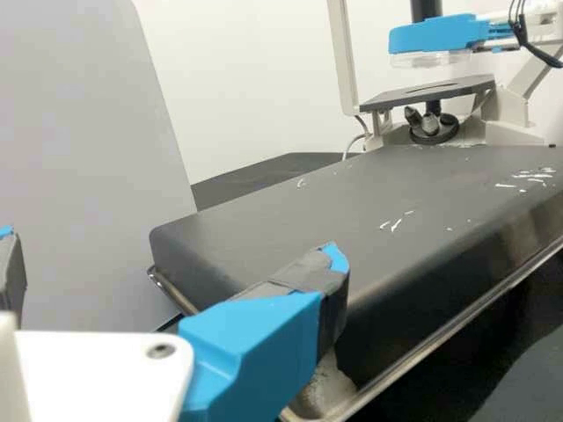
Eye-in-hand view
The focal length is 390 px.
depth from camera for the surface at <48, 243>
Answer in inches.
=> 11.6 inches
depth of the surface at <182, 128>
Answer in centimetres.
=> 79.9 centimetres
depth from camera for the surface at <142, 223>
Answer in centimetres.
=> 34.0 centimetres
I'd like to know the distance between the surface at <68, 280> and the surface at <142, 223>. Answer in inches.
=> 2.8 inches
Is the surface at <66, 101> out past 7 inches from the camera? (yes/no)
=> yes
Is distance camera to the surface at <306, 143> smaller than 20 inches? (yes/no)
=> no
